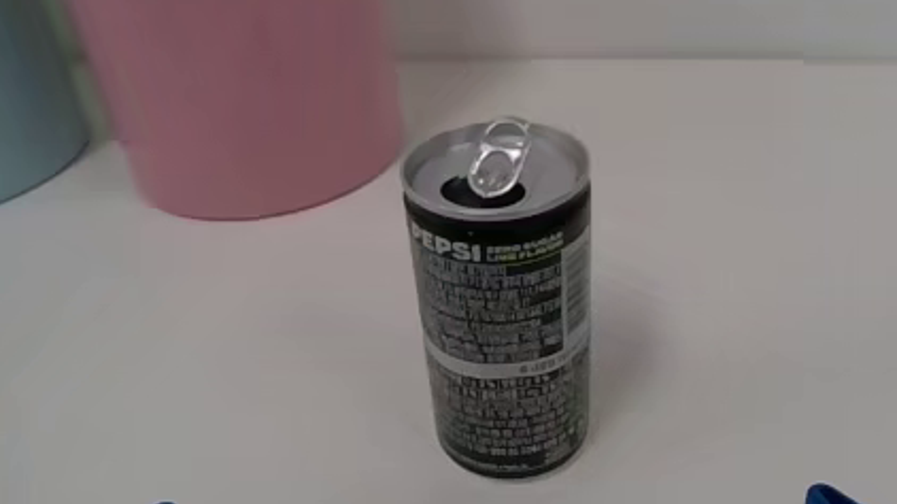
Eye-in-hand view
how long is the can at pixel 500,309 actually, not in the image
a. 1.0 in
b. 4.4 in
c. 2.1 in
b. 4.4 in
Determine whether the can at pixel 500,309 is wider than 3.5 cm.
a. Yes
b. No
a. Yes
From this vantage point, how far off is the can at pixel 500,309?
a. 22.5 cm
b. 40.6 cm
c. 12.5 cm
a. 22.5 cm
